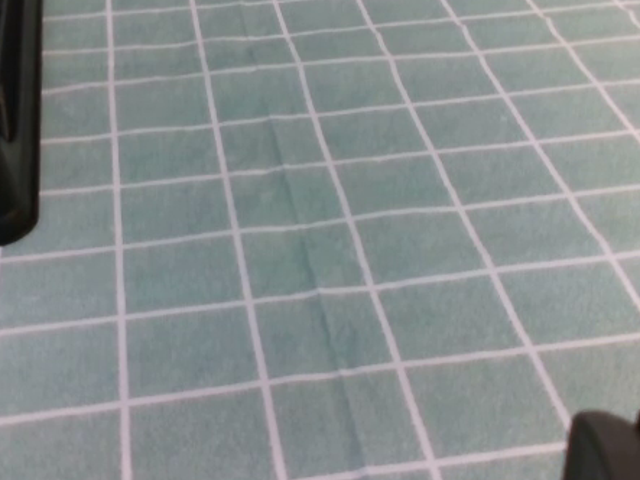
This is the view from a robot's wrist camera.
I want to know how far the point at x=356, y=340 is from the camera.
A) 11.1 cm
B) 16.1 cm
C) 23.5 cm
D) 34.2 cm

D

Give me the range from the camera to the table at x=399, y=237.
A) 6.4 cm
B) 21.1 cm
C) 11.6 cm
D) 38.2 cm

D

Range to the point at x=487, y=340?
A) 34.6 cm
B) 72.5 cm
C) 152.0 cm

A

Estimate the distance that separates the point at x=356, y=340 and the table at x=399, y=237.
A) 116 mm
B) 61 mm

B

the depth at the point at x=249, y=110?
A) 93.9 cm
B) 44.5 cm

B

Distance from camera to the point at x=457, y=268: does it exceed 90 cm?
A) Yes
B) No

B

